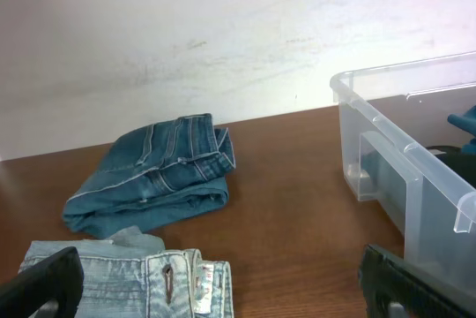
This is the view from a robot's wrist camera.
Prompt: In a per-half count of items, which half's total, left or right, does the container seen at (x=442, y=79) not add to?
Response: left

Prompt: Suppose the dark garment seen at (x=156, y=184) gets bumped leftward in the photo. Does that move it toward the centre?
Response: no

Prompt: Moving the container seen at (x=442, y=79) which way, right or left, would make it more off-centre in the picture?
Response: right

